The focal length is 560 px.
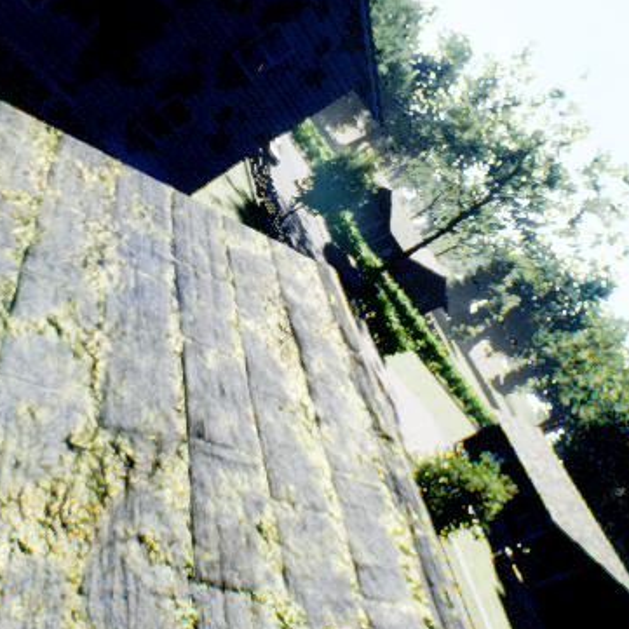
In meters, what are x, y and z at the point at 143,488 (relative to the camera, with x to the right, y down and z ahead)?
(-0.56, 0.55, 1.86)

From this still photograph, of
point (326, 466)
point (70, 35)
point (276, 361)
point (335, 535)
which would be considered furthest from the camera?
point (70, 35)

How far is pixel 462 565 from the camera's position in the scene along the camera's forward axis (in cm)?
3328

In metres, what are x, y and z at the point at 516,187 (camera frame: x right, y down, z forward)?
(14.86, -9.81, 43.10)

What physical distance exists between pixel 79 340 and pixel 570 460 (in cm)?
7879

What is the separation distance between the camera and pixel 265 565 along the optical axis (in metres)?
2.03

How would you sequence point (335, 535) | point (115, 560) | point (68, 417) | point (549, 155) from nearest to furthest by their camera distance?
point (115, 560) < point (68, 417) < point (335, 535) < point (549, 155)

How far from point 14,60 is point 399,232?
52121mm

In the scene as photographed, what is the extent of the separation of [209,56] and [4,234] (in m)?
14.2

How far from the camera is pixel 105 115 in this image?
48.8 feet

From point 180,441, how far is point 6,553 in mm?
708

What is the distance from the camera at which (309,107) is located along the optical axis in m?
16.3

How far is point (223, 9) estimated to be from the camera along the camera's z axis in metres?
13.5

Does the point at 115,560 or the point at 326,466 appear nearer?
the point at 115,560

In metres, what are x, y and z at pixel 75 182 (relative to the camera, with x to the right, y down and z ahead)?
(-1.19, -0.65, 2.57)

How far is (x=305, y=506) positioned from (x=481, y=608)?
111ft

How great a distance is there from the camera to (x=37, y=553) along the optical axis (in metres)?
1.51

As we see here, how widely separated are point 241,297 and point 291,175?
49556mm

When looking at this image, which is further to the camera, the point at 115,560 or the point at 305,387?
the point at 305,387

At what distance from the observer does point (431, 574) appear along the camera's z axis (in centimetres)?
261

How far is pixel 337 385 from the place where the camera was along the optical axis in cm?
305

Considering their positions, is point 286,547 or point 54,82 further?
point 54,82

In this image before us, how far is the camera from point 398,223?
63.5 meters
